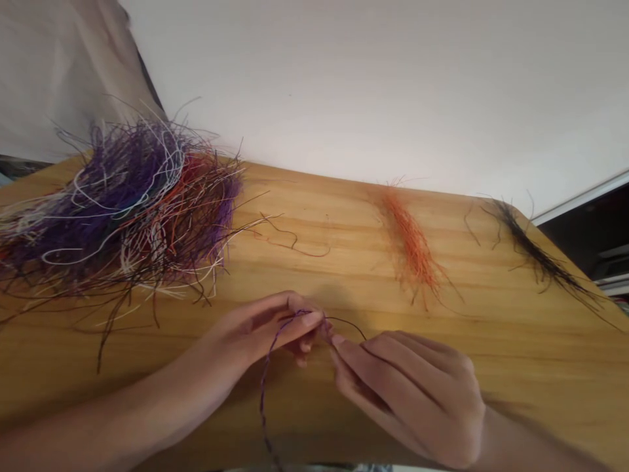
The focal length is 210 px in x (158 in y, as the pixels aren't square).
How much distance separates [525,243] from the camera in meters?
0.34

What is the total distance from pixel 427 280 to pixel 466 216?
8.84 inches

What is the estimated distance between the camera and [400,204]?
386 millimetres

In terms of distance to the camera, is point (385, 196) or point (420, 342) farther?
point (385, 196)

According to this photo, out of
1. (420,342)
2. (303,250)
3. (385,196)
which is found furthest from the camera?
(385,196)

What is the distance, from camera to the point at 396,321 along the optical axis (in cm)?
22.4

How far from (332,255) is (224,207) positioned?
0.17 metres

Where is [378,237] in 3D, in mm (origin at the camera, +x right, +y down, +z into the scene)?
(100, 3, 318)

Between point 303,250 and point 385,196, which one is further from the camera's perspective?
point 385,196

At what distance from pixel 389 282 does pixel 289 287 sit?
0.13 metres

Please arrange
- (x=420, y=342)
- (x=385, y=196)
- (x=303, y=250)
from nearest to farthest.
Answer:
(x=420, y=342) → (x=303, y=250) → (x=385, y=196)

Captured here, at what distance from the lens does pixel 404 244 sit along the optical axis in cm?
31.1

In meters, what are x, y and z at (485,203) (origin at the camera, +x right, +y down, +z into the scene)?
(0.365, -0.092, 0.423)

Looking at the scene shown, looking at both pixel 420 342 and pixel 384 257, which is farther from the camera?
pixel 384 257

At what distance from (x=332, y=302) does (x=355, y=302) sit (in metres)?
0.03

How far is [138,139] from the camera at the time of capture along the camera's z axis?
28.9 cm

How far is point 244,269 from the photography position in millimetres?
242

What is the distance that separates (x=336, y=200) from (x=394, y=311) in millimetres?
246

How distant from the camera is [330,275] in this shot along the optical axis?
0.837ft

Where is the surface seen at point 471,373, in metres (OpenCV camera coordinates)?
(0.091, 0.106, 0.115)

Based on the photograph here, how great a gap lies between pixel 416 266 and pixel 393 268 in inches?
1.43

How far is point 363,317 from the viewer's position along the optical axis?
0.730 ft

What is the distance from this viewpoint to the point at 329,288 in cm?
24.2
